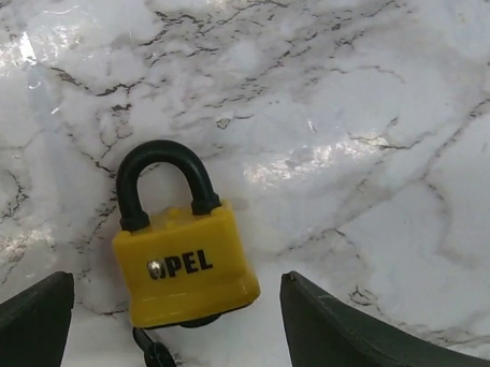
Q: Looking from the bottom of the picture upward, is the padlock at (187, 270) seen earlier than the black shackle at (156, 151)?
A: yes
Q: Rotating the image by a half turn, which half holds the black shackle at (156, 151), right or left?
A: right
